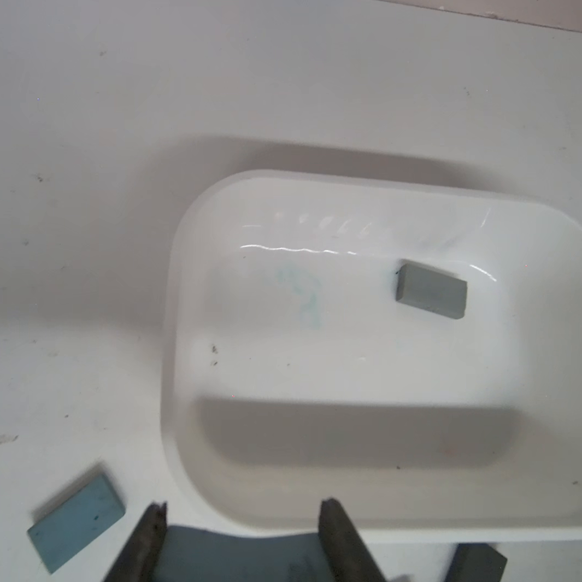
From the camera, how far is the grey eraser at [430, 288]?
246 millimeters

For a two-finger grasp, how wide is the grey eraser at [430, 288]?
29 millimeters

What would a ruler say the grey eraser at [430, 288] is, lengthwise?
50 millimeters

